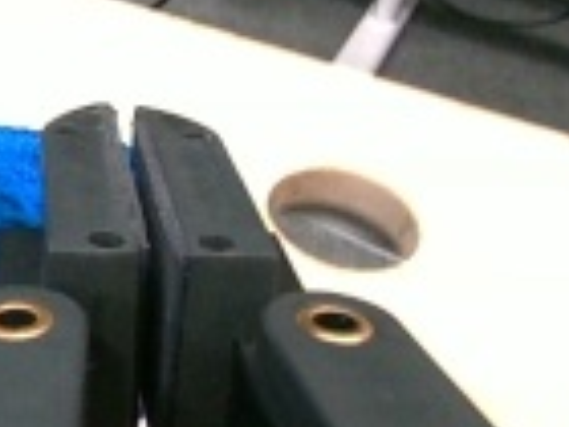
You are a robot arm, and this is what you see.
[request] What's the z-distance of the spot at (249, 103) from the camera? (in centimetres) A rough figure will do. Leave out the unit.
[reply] 34
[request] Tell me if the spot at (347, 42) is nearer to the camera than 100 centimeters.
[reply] No
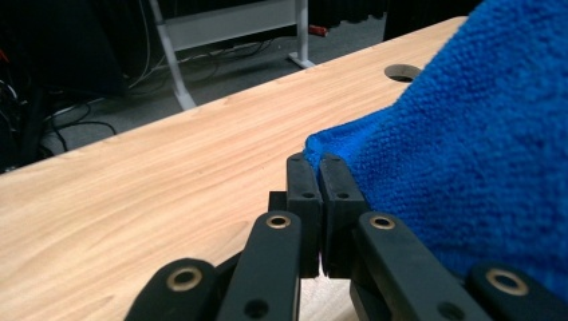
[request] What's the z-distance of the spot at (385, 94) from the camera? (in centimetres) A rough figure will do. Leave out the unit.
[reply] 34
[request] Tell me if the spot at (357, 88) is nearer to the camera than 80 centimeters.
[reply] Yes
